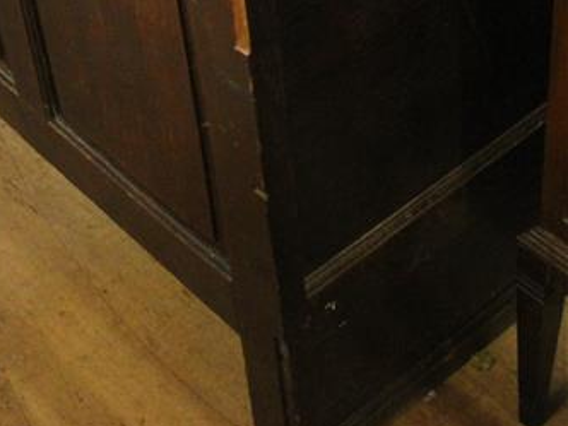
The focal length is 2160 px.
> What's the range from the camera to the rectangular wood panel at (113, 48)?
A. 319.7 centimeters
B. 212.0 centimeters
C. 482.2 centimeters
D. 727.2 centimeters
B.
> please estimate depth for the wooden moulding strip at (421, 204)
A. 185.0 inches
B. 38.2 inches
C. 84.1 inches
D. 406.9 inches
C.
